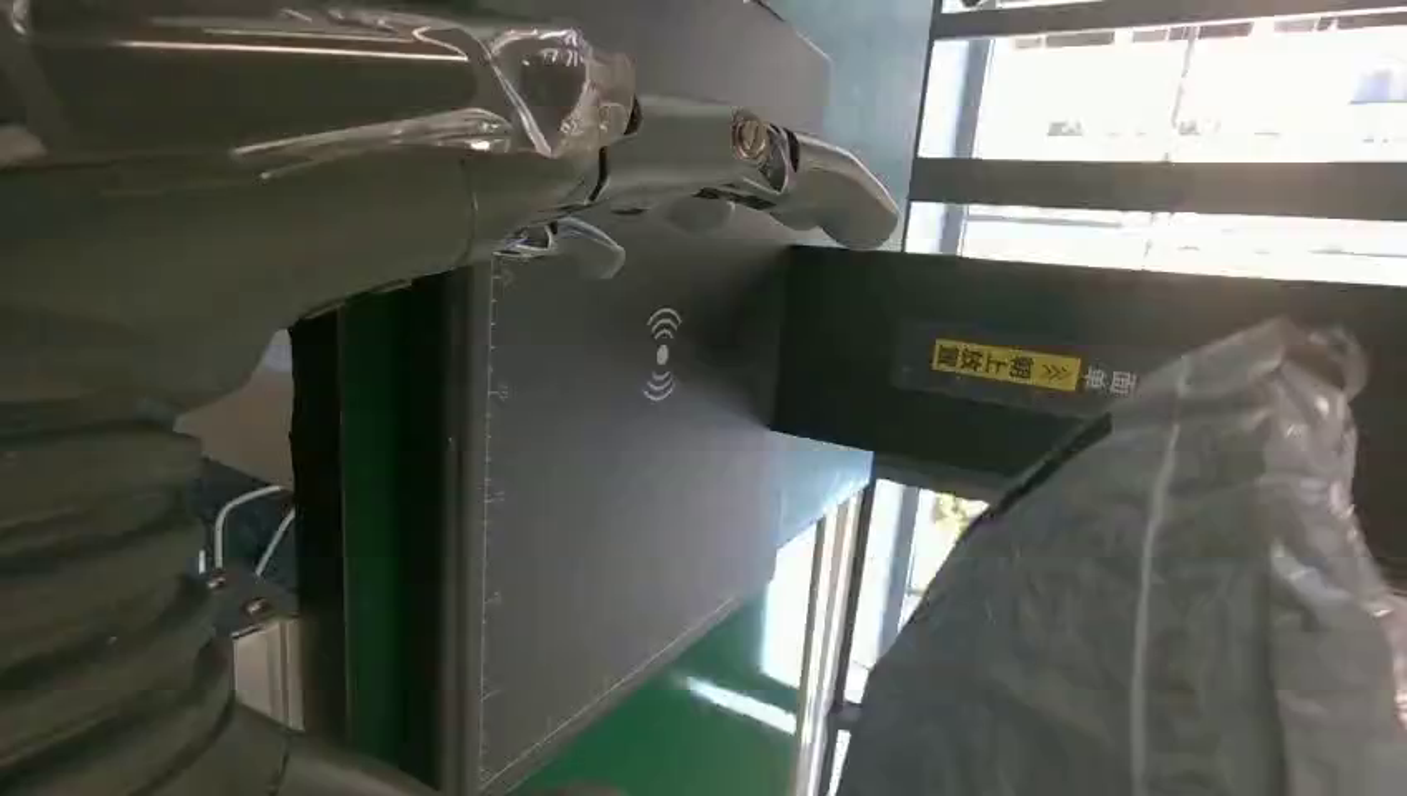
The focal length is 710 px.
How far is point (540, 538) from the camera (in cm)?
34.9
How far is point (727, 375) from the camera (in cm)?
50.1
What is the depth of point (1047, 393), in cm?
45.3
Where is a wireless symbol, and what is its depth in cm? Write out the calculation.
Location: (666, 322)
Endpoints: (658, 402), (665, 308)
Apparent span = √((665 - 658)² + (402 - 308)²) = 94 px
Physical span ≈ 5.6 cm
Depth = focal length × physical span / apparent span = 710 × 5.6 / 94 = 42.3 cm
